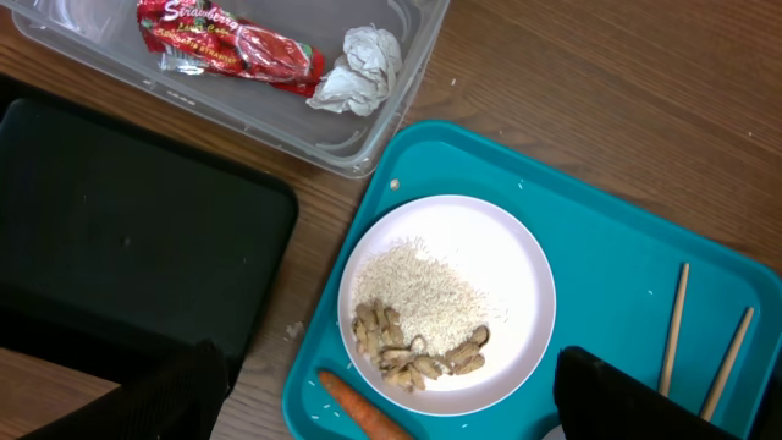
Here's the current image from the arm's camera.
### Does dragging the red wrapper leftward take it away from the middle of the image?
Yes

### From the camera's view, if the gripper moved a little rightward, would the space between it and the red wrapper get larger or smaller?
Larger

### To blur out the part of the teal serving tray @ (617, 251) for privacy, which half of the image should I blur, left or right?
Right

